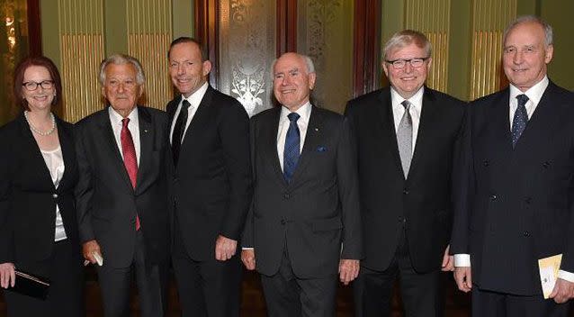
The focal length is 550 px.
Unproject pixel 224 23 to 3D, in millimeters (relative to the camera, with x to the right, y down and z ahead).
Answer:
(-705, -1518, 6180)

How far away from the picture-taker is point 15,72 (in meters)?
2.64

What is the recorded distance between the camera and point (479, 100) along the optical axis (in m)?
2.40

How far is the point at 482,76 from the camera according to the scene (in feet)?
19.3

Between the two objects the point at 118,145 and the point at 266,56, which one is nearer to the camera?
the point at 118,145

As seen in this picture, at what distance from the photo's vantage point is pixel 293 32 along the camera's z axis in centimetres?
627

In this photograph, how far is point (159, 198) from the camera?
2.73 metres

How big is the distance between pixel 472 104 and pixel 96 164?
5.86 ft

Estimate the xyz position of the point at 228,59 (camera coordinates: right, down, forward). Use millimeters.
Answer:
(-664, -1127, 6266)

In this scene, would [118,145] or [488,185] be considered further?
[118,145]

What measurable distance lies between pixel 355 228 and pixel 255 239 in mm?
483

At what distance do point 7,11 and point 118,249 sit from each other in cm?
466

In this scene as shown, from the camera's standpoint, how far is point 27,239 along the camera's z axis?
258 cm

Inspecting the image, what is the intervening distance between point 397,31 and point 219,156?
3.99m

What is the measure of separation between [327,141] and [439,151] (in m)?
0.51

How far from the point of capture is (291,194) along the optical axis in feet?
8.21

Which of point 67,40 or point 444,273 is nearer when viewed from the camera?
point 444,273

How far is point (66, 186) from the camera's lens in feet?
8.71

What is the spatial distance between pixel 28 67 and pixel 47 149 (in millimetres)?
400

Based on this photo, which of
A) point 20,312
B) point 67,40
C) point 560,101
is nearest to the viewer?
point 560,101

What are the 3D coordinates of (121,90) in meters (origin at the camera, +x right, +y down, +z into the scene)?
(-0.80, -0.33, 2.65)

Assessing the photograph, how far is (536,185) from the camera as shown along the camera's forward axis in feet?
7.04

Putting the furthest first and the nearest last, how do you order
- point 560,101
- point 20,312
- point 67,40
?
point 67,40 > point 20,312 > point 560,101
